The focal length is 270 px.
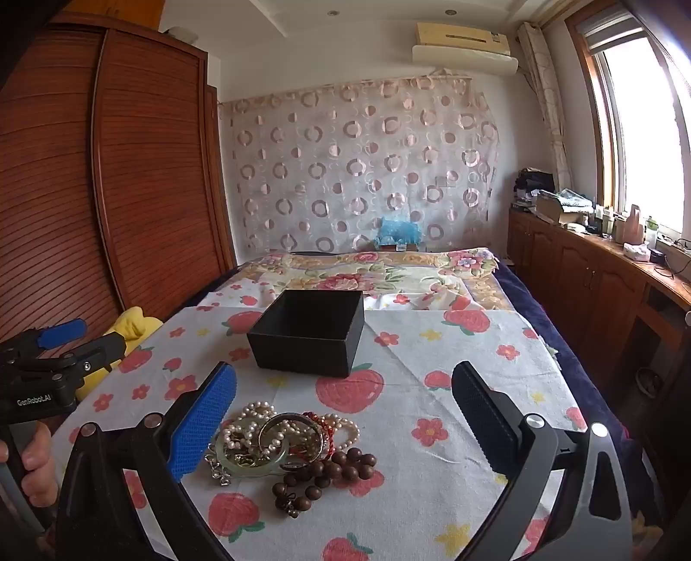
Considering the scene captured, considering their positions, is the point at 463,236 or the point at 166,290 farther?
the point at 463,236

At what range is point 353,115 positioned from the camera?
1.788 metres

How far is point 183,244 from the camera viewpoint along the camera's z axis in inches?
43.16

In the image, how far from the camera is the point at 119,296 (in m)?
0.723

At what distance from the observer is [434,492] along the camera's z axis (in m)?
0.165

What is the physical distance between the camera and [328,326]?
0.408 meters

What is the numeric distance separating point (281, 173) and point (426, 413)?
2230 mm

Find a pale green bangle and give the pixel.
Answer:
[253,458]

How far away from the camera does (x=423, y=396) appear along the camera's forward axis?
0.271 metres

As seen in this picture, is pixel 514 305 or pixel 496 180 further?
pixel 496 180

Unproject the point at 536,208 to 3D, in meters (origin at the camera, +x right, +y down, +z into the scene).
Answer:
(1.375, -0.595, 1.480)

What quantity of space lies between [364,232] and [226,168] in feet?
4.602

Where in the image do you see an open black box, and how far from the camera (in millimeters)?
[309, 341], 297 millimeters

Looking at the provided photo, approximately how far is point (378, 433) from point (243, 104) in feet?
8.469

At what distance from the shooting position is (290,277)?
137.8cm

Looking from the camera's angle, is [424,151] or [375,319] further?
[424,151]

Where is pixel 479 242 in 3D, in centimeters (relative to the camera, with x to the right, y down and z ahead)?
(114.4, -41.3, 202.9)

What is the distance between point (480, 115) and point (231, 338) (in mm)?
2296

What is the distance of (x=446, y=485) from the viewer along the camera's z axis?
6.66 inches
